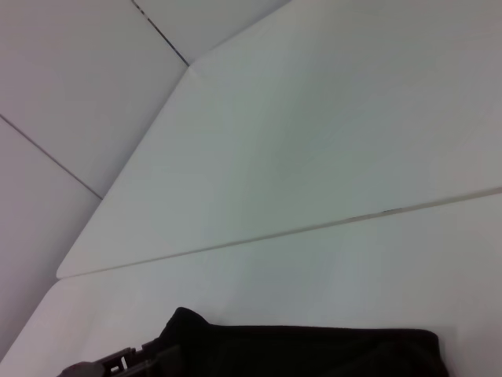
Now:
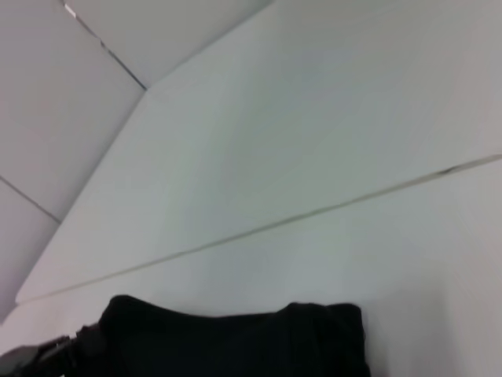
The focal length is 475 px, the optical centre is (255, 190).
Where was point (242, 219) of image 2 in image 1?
[295, 216]
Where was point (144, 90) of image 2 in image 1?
[187, 66]
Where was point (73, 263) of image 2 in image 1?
[114, 243]
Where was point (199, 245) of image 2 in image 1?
[248, 240]
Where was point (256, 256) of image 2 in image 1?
[312, 260]
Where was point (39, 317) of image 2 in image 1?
[80, 296]
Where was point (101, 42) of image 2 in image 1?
[146, 15]
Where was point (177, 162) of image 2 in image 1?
[222, 147]
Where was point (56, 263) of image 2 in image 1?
[96, 241]
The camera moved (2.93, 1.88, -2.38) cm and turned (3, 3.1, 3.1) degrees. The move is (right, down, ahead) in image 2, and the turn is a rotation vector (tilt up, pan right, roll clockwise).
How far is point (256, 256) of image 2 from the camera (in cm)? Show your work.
Same point in image 1: (312, 260)
Lens distortion: small
Without the rotation = (312, 260) rotated by (-3, -3.1, -3.1) degrees = (291, 283)
Parallax in x = 291 - 256 = 35 px
Pixels from centre = 291 - 255 = 36 px
Depth = (focal length * move right - pixels from centre * move ahead) / parallax = (475 * 2.93 - 36 * (-2.38)) / 35 = (1391.75 - (-85.68)) / 35 = 1477.43 / 35 = 42.2 cm
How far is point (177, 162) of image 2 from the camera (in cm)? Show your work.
Same point in image 1: (222, 147)
Lens distortion: small
Without the rotation = (222, 147) rotated by (-3, -3.1, -3.1) degrees = (195, 174)
Parallax in x = 195 - 177 = 18 px
Pixels from centre = 195 - 255 = -60 px
Depth = (focal length * move right - pixels from centre * move ahead) / parallax = (475 * 2.93 - (-60) * (-2.38)) / 18 = (1391.75 - 142.8) / 18 = 1248.95 / 18 = 69.4 cm
